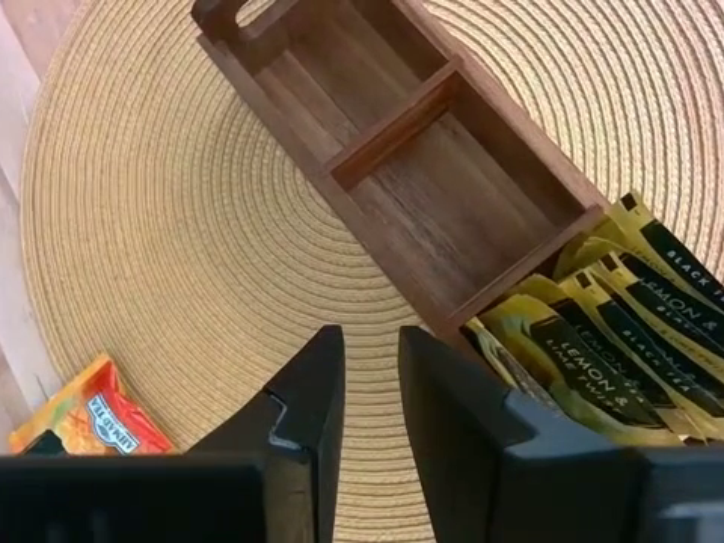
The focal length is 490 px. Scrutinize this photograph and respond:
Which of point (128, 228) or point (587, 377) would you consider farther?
point (128, 228)

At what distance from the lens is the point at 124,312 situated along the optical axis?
24.5cm

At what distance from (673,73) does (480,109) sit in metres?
0.101

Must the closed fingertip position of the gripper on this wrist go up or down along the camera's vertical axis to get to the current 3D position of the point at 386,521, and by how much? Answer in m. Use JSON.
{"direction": "down", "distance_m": 0.096}

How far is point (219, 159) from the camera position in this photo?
24.8 cm

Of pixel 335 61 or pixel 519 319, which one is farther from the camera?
pixel 335 61

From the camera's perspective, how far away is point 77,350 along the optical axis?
0.803 feet

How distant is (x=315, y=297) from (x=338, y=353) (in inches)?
5.79

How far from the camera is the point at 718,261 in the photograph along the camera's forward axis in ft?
0.730

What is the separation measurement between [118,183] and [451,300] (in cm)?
18.0

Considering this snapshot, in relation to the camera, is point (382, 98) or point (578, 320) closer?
point (578, 320)

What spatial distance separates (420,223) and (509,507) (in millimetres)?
177

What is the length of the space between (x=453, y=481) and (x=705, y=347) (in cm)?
10.4

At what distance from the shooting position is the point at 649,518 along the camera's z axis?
39mm

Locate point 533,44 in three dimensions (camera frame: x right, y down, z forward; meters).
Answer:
(0.081, -0.108, 0.238)

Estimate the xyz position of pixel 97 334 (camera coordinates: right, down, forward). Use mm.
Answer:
(-137, 32, 245)

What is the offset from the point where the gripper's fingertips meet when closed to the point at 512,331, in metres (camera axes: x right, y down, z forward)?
(0.045, 0.001, 0.055)

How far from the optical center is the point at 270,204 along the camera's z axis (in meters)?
0.243

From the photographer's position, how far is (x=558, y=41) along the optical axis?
0.237 metres

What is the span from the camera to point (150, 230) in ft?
0.810

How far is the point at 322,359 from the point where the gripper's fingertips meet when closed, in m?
0.027

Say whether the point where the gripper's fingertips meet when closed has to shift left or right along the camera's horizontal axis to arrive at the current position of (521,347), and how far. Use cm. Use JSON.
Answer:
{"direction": "right", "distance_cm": 4.8}

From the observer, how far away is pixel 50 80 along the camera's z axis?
0.851 ft

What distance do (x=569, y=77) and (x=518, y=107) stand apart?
58mm

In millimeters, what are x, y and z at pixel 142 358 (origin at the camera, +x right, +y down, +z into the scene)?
(-111, 44, 242)
